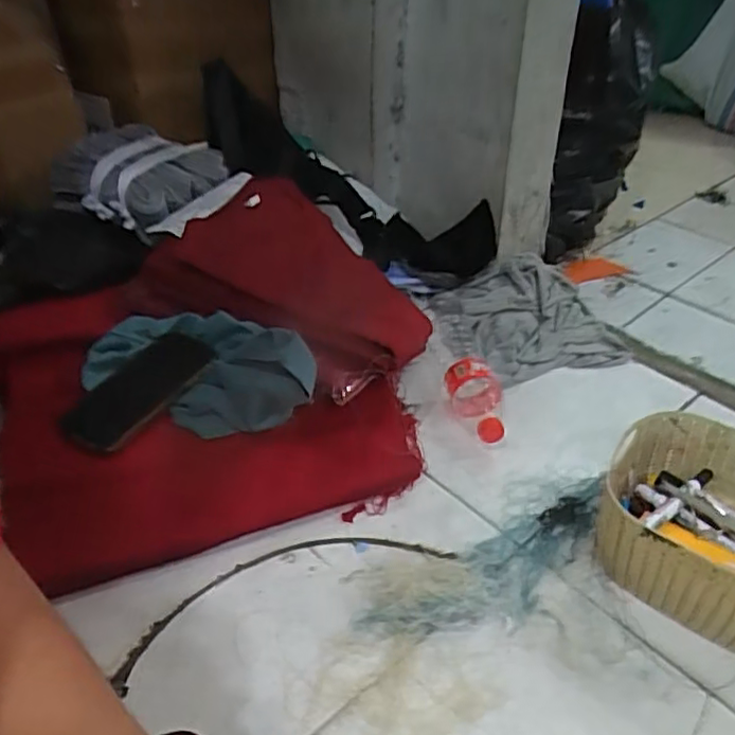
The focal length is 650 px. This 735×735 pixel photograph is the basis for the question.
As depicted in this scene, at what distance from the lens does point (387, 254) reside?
1058mm

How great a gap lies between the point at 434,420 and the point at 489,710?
1.229 feet

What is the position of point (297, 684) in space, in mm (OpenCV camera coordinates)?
(-62, 280, 575)

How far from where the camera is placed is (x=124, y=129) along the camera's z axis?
110.4cm

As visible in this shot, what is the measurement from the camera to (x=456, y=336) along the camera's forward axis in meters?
0.943

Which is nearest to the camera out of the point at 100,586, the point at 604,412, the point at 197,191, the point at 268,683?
the point at 268,683

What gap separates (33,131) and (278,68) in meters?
0.431

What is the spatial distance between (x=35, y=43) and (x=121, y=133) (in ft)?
0.614

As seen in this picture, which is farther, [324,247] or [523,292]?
[523,292]

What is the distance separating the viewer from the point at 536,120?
0.952m

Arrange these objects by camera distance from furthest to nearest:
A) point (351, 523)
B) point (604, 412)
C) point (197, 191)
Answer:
point (197, 191) → point (604, 412) → point (351, 523)

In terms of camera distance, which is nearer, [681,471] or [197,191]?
[681,471]

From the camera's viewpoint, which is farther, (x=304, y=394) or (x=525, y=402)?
(x=525, y=402)

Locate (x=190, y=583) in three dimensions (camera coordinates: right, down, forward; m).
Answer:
(-0.175, 0.213, 0.645)

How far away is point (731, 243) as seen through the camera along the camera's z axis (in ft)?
4.648

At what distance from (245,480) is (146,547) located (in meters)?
0.117

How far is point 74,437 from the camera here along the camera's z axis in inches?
27.54

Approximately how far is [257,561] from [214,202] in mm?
488

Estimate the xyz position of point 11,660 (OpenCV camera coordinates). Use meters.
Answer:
(-0.161, 0.132, 0.294)

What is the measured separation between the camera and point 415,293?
3.488 feet

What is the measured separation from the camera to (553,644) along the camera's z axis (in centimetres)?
60.0

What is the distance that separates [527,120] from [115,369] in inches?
25.88

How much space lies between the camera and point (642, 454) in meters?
0.707
